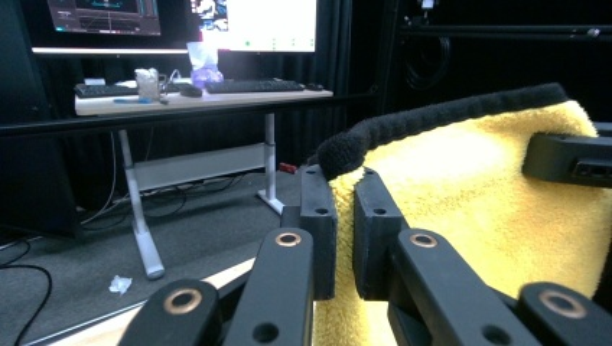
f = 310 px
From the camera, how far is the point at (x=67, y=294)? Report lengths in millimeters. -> Around 1216 mm.
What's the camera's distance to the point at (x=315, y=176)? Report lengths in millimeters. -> Around 101 mm.
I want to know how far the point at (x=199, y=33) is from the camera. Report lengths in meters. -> Around 1.466 m.
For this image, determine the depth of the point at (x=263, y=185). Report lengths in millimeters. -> Around 2153 mm.
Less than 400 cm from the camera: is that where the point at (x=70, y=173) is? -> Yes.
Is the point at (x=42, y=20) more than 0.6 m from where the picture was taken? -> Yes.
